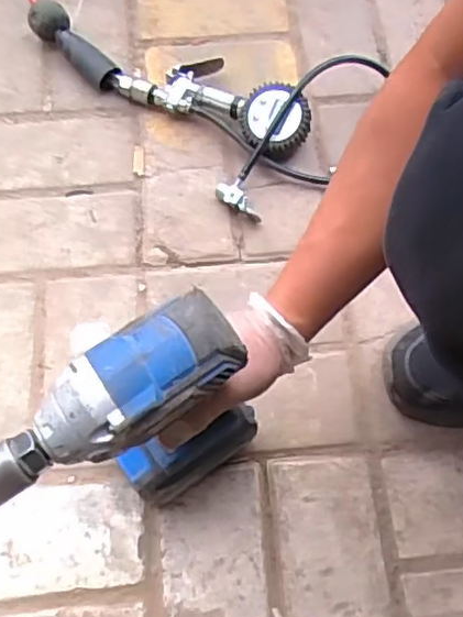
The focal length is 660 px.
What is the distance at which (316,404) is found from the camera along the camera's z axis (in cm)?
61.0

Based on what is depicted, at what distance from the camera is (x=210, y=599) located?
1.800 ft

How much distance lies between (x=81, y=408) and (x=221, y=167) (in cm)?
40.3

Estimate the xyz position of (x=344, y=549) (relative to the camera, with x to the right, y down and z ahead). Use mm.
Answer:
(96, 202, 562)

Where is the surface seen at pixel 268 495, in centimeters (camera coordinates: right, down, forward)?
(3.3, 16.2, 58.2)

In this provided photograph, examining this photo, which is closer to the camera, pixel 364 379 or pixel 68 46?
pixel 364 379

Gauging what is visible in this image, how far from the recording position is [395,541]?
0.57m

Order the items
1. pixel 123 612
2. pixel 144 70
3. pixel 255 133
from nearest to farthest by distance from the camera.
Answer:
pixel 123 612
pixel 255 133
pixel 144 70

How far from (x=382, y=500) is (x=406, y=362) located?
0.12 meters

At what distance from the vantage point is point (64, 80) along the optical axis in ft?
2.42

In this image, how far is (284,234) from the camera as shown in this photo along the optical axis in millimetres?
678

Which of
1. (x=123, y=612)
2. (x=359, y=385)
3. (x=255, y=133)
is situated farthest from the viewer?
(x=255, y=133)

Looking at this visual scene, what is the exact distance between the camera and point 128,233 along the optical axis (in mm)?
678

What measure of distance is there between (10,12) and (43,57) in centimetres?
8.9

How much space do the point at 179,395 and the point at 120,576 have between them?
0.25 m

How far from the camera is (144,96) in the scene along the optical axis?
0.71m

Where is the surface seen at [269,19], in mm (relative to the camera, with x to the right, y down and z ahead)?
(46, -343, 780)

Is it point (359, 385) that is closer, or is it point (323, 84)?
point (359, 385)

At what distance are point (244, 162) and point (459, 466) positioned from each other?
1.213ft

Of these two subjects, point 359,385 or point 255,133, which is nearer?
point 359,385

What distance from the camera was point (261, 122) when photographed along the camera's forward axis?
684mm

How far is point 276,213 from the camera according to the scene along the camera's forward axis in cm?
68.3

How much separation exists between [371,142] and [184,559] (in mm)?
369
